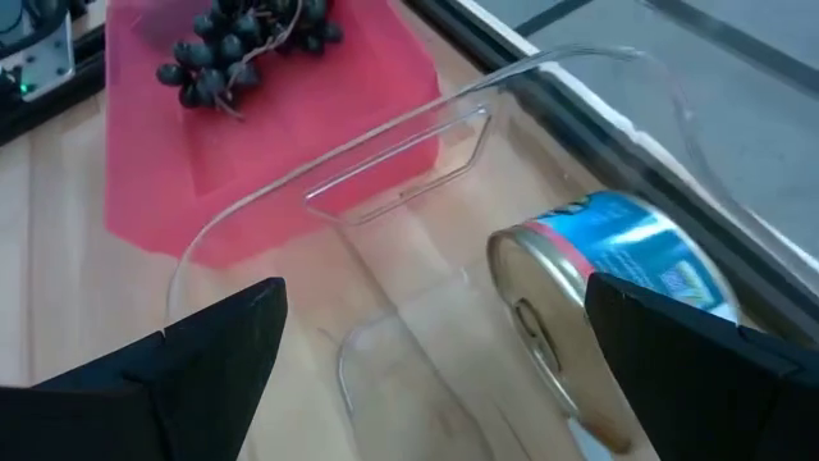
Q: Determine how far the end effector tips are from the tin can at [607, 234]. (Unit: metres) Leave out the unit.
A: 0.058
Q: To point the jaws dead-on at the blue label at [630, 243], how much should they move horizontally and vertically in the gripper's frame (metres)?
A: right 0.057, up 0.007
Q: How much farther forward along the tool axis is the blue label at [630, 243] than the fingertips (metres)? Leave out the unit.
A: 0.020
